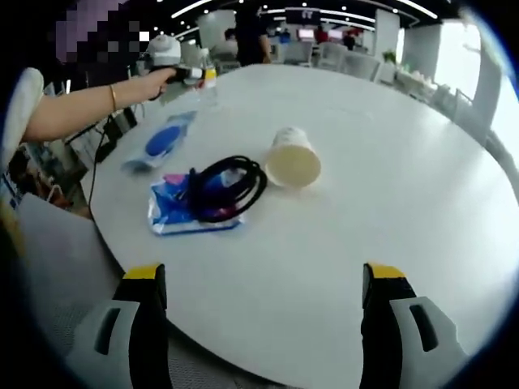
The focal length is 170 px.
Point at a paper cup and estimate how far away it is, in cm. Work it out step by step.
Location: (293, 165)
Opposite edges: (267, 157), (318, 157)
Size in the image = 318 - 267 = 51 px
Real size: about 6.2 cm
Depth = focal length * real size / size in the image = 170 * 6.2 / 51 = 20.7 cm
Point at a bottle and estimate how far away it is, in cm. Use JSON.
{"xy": [209, 95], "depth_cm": 38.9}
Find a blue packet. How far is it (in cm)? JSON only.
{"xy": [170, 135], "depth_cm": 34.1}
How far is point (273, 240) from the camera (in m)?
0.190
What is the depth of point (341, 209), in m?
0.207
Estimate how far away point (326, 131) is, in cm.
32.4
